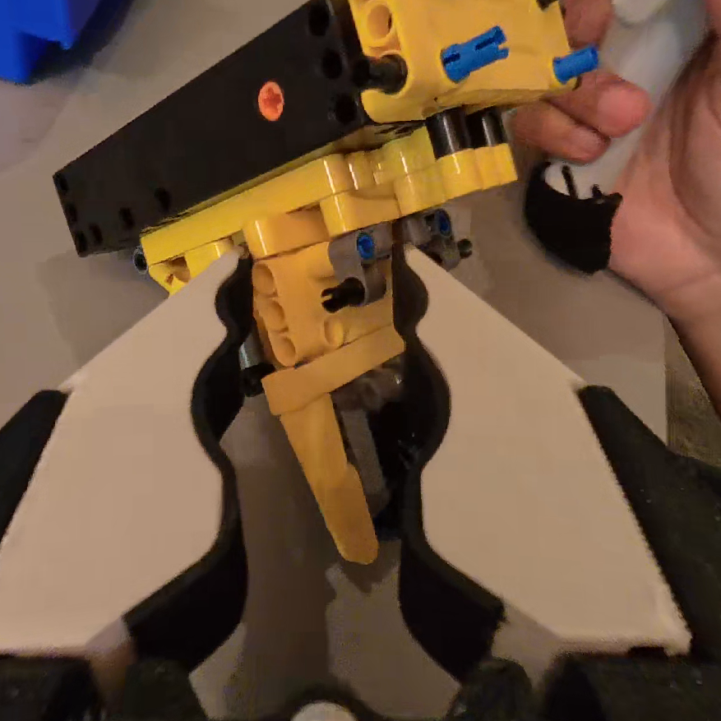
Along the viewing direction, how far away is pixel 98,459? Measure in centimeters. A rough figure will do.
Depth: 8cm.
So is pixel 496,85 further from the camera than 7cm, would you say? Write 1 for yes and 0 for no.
1
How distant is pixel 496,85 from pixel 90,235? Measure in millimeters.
109mm or so.
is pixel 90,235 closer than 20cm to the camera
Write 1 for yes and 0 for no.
1
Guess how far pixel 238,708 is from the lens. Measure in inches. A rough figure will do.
Roughly 6in from the viewpoint.
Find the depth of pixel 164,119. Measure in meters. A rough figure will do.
0.14m.
